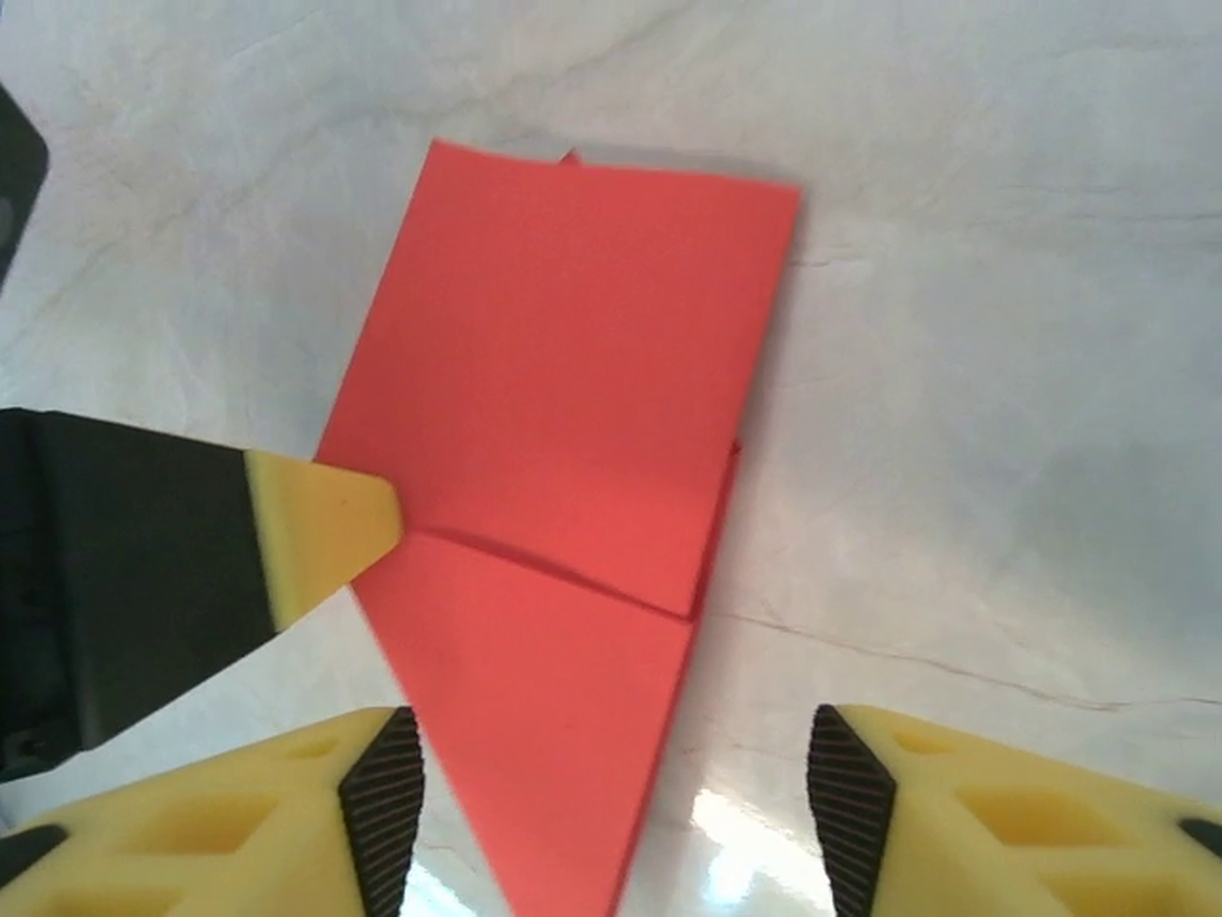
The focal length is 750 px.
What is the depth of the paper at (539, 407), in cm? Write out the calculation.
Actual span ≈ 15.4 cm
Opposite edges: (450, 778), (597, 167)
Span in the image = √((597 - 450)² + (778 - 167)²) = 628 px
Distance from the camera = focal length · actual span / span in the image = 750 · 15.4 / 628 = 18.4 cm
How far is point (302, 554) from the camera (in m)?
0.14
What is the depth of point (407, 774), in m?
0.09
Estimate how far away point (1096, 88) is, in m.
0.14
